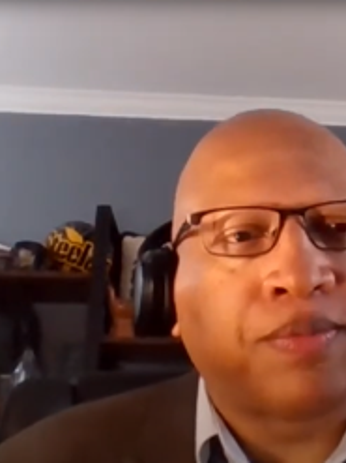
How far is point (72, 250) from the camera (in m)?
1.657
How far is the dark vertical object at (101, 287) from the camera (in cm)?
152.7
